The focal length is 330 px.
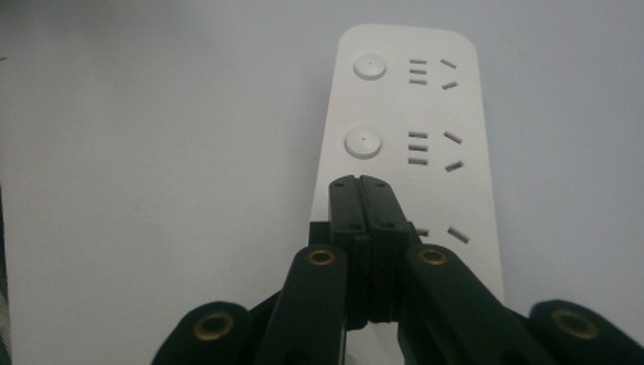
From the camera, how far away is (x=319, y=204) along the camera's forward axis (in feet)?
0.331

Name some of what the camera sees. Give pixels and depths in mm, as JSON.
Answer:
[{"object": "power strip", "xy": [426, 137], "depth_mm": 136}]

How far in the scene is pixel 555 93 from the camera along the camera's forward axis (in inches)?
7.44

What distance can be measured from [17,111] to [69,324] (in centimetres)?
12.9

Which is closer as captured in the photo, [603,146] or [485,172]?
[485,172]

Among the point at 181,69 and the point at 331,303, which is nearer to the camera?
the point at 331,303

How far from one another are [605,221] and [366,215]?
141mm

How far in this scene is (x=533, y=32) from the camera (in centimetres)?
21.3

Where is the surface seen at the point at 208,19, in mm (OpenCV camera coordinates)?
(-75, -109, 219)

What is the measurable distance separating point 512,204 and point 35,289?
0.707ft

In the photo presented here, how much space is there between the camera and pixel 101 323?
13.3cm

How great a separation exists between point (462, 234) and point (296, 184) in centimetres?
7.9

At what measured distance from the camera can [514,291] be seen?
13.8cm

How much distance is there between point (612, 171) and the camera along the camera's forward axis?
0.165m

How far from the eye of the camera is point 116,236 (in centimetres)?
14.9

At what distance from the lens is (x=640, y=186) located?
0.529 feet

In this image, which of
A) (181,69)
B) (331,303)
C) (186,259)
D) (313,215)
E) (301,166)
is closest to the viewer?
(331,303)

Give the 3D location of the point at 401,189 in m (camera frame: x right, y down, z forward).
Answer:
(0.030, 0.003, 0.124)
